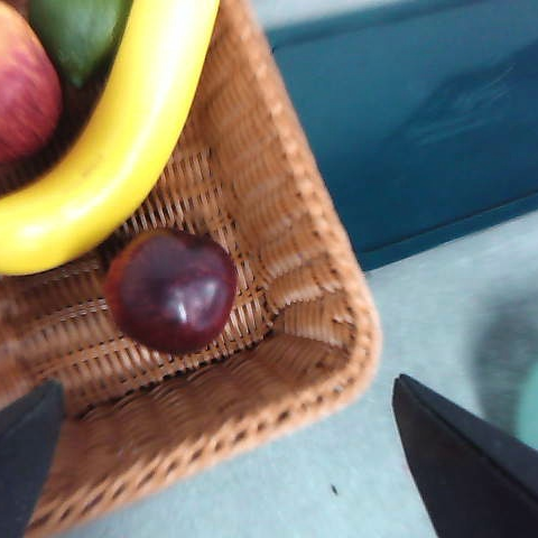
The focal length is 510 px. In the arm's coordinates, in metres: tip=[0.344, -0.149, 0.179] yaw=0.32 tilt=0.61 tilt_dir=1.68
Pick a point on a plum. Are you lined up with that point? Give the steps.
Plum: at (172, 289)
Spot straight below the gripper: (196, 391)
Error right in the image ≈ -0.014 m
Error up in the image ≈ 0.041 m
Image right, in the arm's axes = (cos(yaw), sin(yaw)) = (cos(0.32), sin(0.32)) = (0.949, 0.315)
Image up, in the arm's axes = (-sin(yaw), cos(yaw)) = (-0.315, 0.949)
Move = error right * image right + error up * image up = -0.014 * (0.949, 0.315) + 0.041 * (-0.315, 0.949) = (-0.026, 0.034) m
New position = tip + move = (0.344, -0.149) + (-0.026, 0.034) = (0.318, -0.115) m
Length of the move = sqrt((-0.026)^2 + 0.034^2) = 0.043 m
Lined up (within 0.02 m)? 0.043 >= 0.02, so no
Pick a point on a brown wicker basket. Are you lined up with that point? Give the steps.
Brown wicker basket: at (312, 281)
Spot straight below the gripper: (196, 391)
Error right in the image ≈ 0.055 m
Error up in the image ≈ 0.052 m
Image right, in the arm's axes = (cos(yaw), sin(yaw)) = (cos(0.32), sin(0.32)) = (0.949, 0.315)
Image up, in the arm's axes = (-sin(yaw), cos(yaw)) = (-0.315, 0.949)
Move = error right * image right + error up * image up = 0.055 * (0.949, 0.315) + 0.052 * (-0.315, 0.949) = (0.036, 0.067) m
New position = tip + move = (0.344, -0.149) + (0.036, 0.067) = (0.380, -0.082) m
Length of the move = sqrt(0.036^2 + 0.067^2) = 0.076 m
Lined up (within 0.02 m)? 0.076 >= 0.02, so no
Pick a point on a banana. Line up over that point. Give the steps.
Banana: at (89, 168)
Spot straight below the gripper: (196, 391)
Error right in the image ≈ -0.052 m
Error up in the image ≈ 0.100 m
Image right, in the arm's axes = (cos(yaw), sin(yaw)) = (cos(0.32), sin(0.32)) = (0.949, 0.315)
Image up, in the arm's axes = (-sin(yaw), cos(yaw)) = (-0.315, 0.949)
Move = error right * image right + error up * image up = -0.052 * (0.949, 0.315) + 0.100 * (-0.315, 0.949) = (-0.081, 0.079) m
New position = tip + move = (0.344, -0.149) + (-0.081, 0.079) = (0.263, -0.070) m
Length of the move = sqrt((-0.081)^2 + 0.079^2) = 0.113 m
Lined up before the move (within 0.02 m)? 0.113 >= 0.02, so no
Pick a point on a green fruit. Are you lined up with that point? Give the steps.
Green fruit: at (82, 27)
Spot straight below the gripper: (196, 391)
Error right in the image ≈ -0.058 m
Error up in the image ≈ 0.168 m
Image right, in the arm's axes = (cos(yaw), sin(yaw)) = (cos(0.32), sin(0.32)) = (0.949, 0.315)
Image up, in the arm's axes = (-sin(yaw), cos(yaw)) = (-0.315, 0.949)
Move = error right * image right + error up * image up = -0.058 * (0.949, 0.315) + 0.168 * (-0.315, 0.949) = (-0.108, 0.141) m
New position = tip + move = (0.344, -0.149) + (-0.108, 0.141) = (0.236, -0.008) m
Length of the move = sqrt((-0.108)^2 + 0.141^2) = 0.178 m
Lined up (within 0.02 m)? 0.178 >= 0.02, so no
